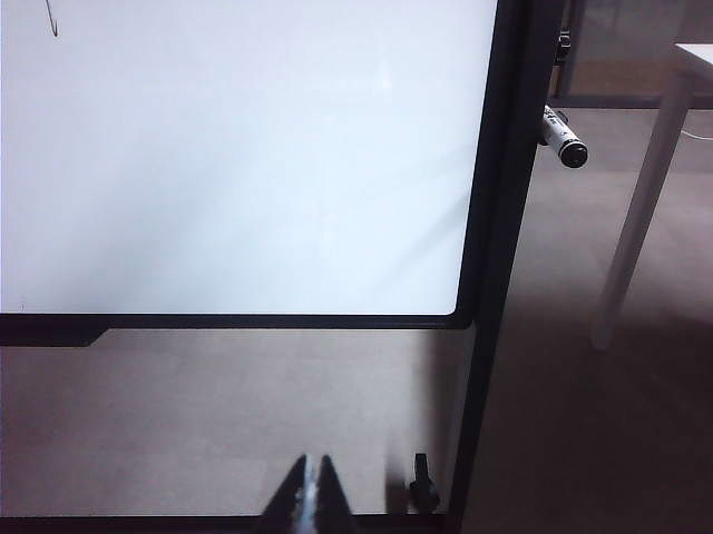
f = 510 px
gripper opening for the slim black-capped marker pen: 17 millimetres
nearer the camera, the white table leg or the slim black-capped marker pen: The slim black-capped marker pen
